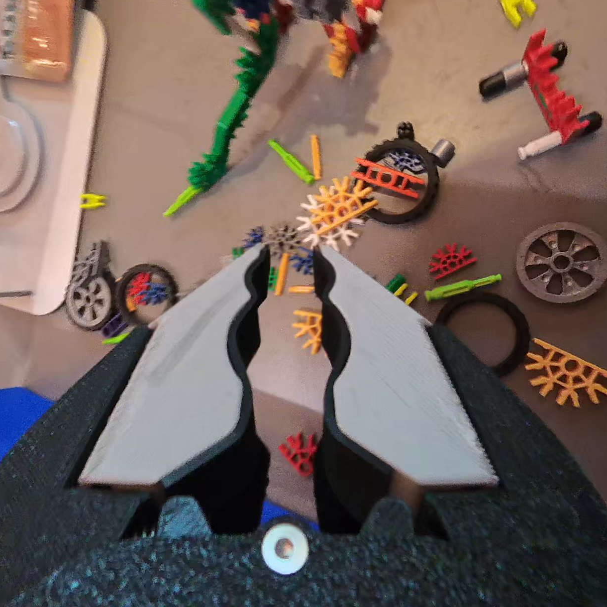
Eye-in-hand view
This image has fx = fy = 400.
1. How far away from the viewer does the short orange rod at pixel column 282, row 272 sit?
~23.9 cm
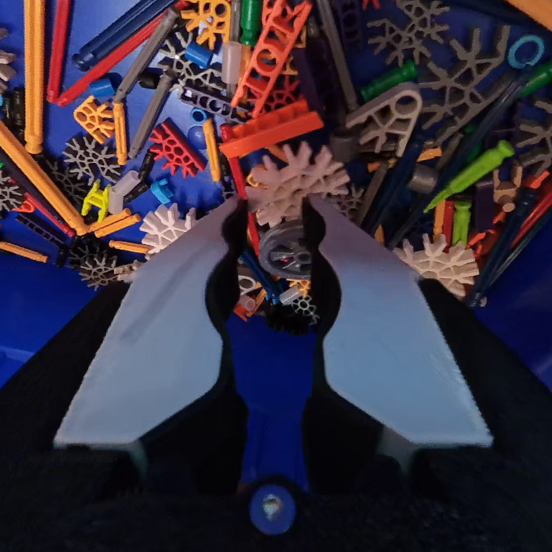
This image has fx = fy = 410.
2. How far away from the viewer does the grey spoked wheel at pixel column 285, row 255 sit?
~16.5 cm
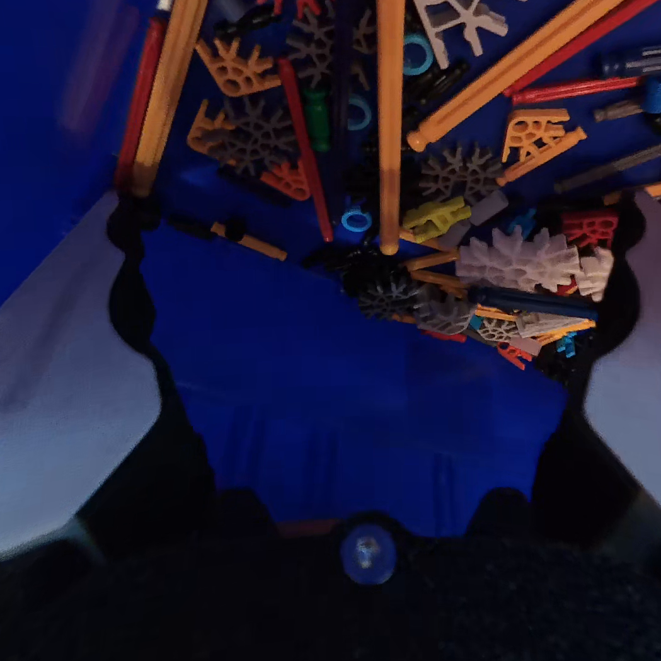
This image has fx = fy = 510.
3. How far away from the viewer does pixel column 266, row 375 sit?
~15.2 cm
